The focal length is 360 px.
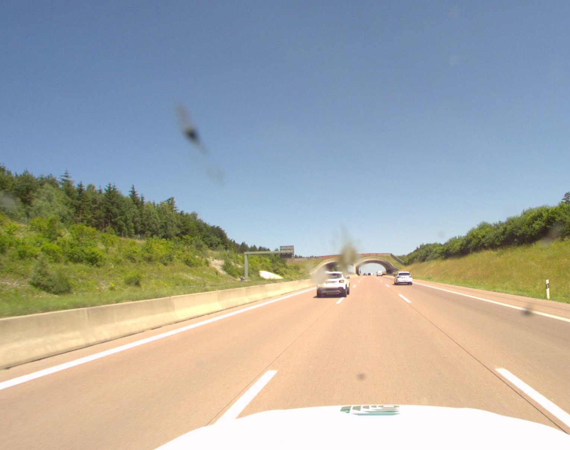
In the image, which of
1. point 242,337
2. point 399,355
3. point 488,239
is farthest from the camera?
point 488,239

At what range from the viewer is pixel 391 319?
34.9 feet

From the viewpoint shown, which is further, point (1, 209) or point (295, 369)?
point (1, 209)

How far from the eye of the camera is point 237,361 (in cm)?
647

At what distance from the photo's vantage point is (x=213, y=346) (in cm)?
792

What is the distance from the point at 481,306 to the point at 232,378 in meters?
11.6

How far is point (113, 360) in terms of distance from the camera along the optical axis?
7.06 meters

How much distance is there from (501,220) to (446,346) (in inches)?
2352

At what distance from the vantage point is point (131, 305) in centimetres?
1063

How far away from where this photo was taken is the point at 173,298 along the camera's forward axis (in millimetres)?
12621

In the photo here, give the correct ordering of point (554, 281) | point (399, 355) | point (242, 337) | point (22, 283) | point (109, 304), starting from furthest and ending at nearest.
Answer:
1. point (22, 283)
2. point (554, 281)
3. point (109, 304)
4. point (242, 337)
5. point (399, 355)

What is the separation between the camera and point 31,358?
7498mm

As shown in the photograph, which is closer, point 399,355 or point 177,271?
point 399,355

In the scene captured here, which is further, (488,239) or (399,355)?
(488,239)

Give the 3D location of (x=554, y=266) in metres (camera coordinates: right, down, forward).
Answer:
(19.66, 2.83, 22.83)

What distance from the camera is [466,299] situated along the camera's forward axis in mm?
16258

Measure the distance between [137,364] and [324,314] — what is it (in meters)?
7.30

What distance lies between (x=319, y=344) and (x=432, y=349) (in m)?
2.36

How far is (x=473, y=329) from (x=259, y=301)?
526 inches

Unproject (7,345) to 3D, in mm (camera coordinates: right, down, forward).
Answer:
(-4644, 2125, 7323)

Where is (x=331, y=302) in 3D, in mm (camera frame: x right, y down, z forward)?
(2359, 3782, 17557)

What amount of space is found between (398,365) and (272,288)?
19.0m

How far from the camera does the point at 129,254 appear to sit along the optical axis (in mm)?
60289
